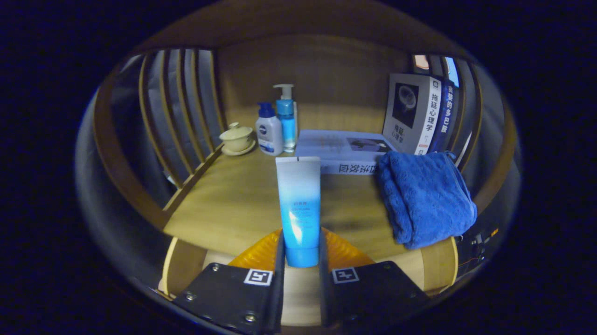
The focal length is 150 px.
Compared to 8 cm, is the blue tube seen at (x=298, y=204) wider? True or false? False.
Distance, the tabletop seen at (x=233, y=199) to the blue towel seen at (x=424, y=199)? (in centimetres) 28.7 cm.
